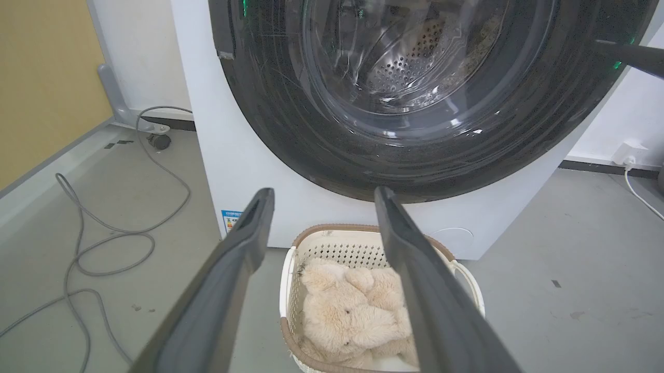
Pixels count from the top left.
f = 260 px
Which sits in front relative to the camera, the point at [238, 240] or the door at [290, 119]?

That would be the point at [238, 240].

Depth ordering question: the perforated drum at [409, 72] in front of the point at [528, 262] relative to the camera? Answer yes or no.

Yes.

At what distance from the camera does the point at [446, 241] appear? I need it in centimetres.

Roughly 56.0 centimetres from the viewpoint.

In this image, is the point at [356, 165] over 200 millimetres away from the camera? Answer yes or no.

Yes.

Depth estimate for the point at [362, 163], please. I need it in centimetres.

39.2 centimetres.

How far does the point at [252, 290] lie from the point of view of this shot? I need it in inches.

The camera is 20.8 inches from the point at [252, 290].

